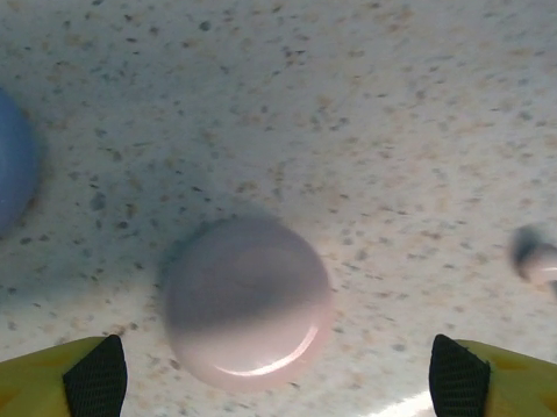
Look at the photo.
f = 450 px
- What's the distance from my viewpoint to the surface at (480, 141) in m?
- From the look of it, the surface at (480, 141) is 0.165m from the camera.
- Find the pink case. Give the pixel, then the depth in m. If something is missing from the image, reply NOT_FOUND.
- (247, 302), 0.125m
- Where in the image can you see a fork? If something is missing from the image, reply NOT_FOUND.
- NOT_FOUND
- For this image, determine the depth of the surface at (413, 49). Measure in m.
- Seen from the camera, the surface at (413, 49) lies at a depth of 0.158m.
